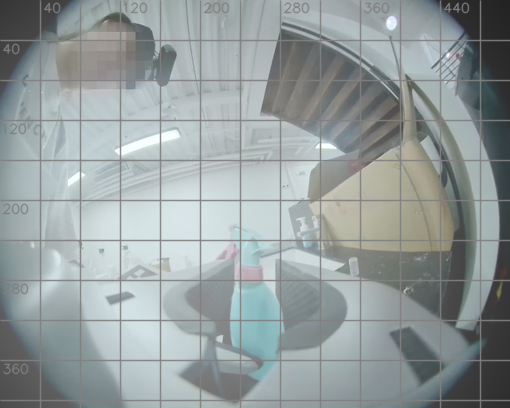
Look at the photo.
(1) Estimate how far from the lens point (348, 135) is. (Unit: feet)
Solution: 5.0 ft
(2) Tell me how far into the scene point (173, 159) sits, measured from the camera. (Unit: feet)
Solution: 7.8 ft
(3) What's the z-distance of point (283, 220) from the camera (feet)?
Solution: 8.6 ft
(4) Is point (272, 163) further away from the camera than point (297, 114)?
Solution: yes
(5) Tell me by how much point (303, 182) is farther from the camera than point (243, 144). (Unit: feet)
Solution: 2.4 ft
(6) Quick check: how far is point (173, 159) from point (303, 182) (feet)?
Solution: 10.4 ft
